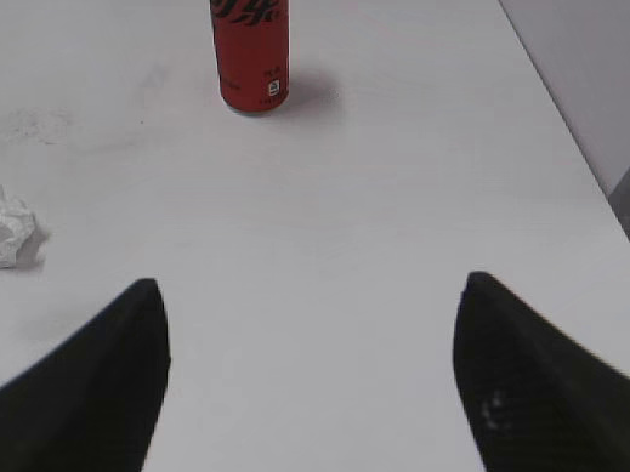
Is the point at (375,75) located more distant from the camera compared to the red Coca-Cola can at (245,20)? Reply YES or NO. YES
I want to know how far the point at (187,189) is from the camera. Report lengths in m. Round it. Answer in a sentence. Seen from the camera, the point at (187,189) lies at a depth of 0.42 m.
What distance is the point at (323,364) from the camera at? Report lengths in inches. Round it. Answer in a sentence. The point at (323,364) has a depth from the camera of 14 in.
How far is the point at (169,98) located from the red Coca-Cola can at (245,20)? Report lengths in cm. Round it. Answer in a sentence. A straight line from the point at (169,98) to the red Coca-Cola can at (245,20) would be 11 cm long.
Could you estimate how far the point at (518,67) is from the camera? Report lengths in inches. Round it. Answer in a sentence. The point at (518,67) has a depth from the camera of 20 in.
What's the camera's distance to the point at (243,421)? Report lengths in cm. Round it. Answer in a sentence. From the lens, the point at (243,421) is about 33 cm away.
